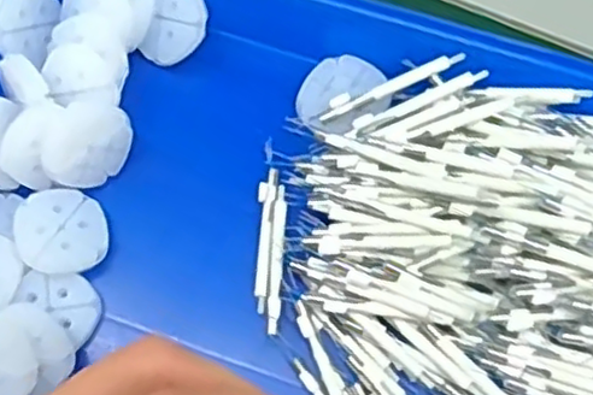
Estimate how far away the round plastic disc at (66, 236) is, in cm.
30.4
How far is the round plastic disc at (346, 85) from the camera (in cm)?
31.4
